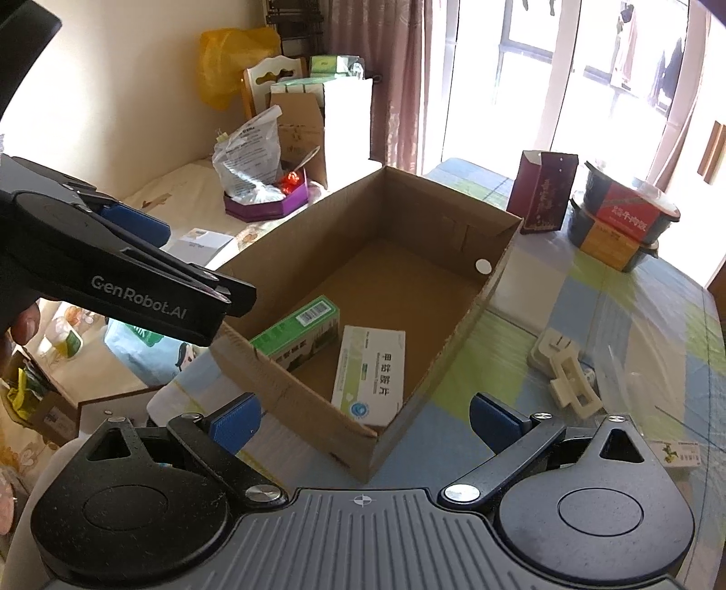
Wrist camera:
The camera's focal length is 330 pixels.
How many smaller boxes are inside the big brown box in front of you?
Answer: Two boxes
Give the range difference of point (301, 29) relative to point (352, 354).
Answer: My estimate is 1.020 m.
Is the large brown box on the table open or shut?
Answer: The large brown box is open at the top.
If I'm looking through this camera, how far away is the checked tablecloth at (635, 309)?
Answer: Roughly 0.459 m from the viewpoint.
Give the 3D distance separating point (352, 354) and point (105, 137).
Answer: It comes to 1.460 m.
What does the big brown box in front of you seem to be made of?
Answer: It seems to be made of cardboard.
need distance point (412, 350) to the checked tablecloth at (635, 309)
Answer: Best guess: 0.436 m.
